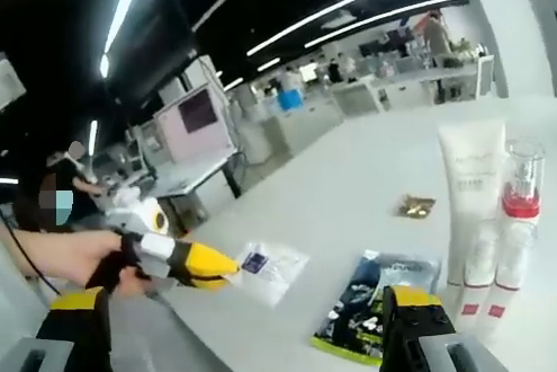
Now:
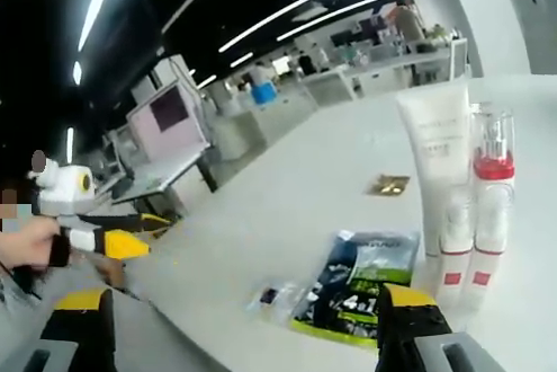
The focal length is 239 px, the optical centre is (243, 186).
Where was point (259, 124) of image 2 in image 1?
[284, 130]
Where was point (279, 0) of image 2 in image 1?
[308, 7]
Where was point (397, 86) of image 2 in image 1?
[423, 101]
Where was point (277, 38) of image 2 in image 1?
[305, 45]
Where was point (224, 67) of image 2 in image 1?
[251, 70]
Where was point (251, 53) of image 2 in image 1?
[278, 58]
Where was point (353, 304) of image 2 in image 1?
[373, 326]
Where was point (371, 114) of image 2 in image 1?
[399, 130]
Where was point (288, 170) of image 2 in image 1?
[314, 183]
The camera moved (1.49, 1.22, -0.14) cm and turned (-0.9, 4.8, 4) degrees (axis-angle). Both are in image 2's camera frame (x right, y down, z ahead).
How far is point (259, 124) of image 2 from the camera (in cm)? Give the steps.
Same point in image 1: (284, 130)
Lens distortion: small
Corrected for the turn = (284, 130) rotated by (0.9, -4.8, -4) degrees = (260, 125)
Parallax in x = 260 − 259 = 1 px, too small to triangulate
Depth by eye ≈ 314.1 cm
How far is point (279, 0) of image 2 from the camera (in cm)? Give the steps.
Same point in image 1: (308, 7)
Lens distortion: too large to triangulate
Depth by eye ≈ 335.0 cm
